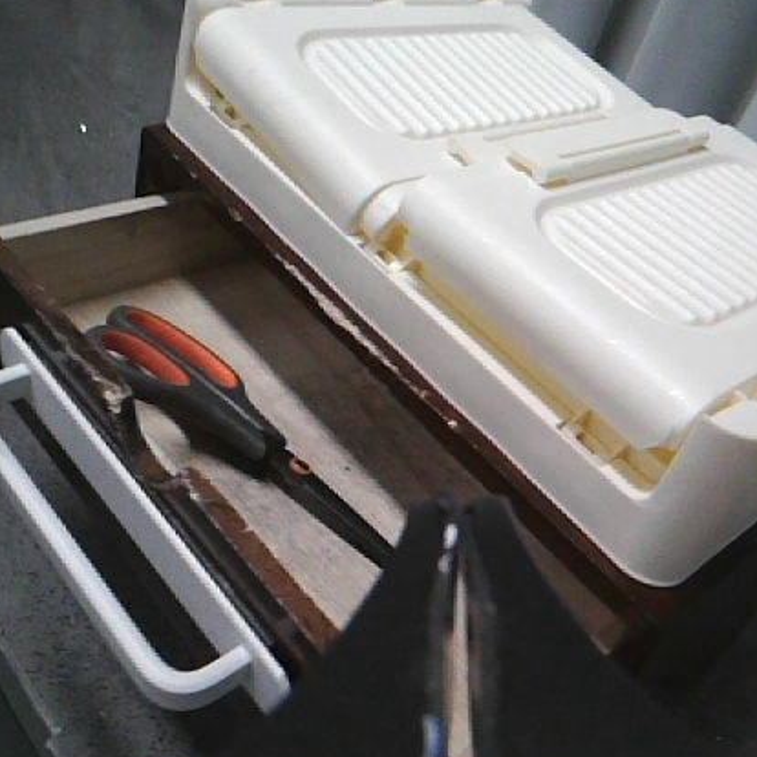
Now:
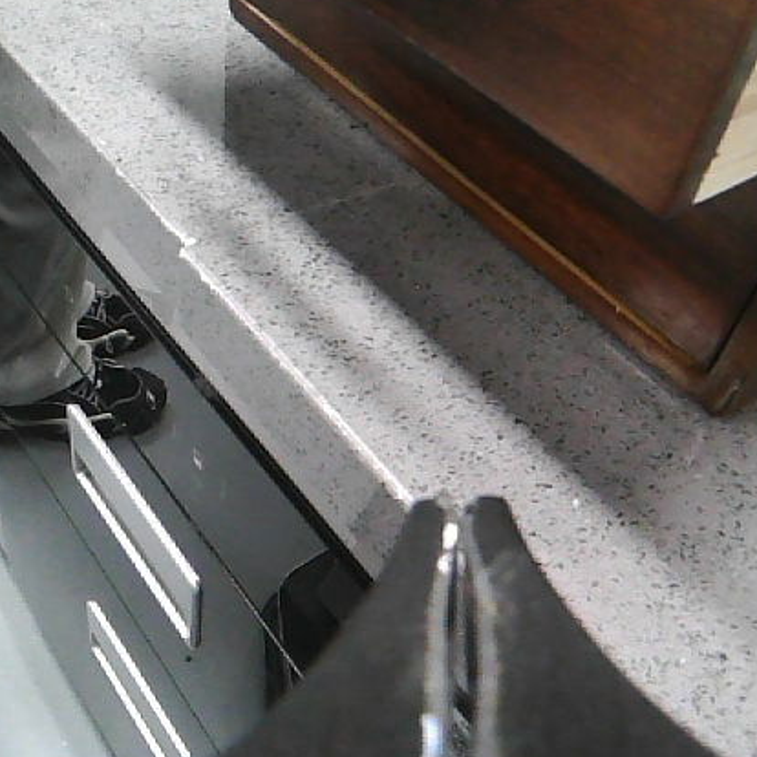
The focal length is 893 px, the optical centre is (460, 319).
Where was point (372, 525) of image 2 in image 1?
out of view
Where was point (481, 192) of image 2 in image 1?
hidden
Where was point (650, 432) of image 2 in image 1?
out of view
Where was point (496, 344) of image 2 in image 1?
out of view
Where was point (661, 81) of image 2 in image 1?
out of view
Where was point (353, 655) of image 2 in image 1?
on the gripper
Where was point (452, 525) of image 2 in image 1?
on the gripper
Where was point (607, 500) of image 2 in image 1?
out of view
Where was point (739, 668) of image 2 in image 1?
out of view
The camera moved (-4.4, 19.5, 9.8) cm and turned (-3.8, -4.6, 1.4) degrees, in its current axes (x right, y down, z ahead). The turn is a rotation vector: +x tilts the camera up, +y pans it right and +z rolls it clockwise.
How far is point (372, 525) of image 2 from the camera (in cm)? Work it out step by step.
In image 1: out of view, so can't triangulate
Estimated depth ≈ 28.5 cm
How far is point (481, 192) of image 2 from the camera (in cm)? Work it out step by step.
In image 1: hidden, so can't triangulate
Estimated depth ≈ 37.5 cm
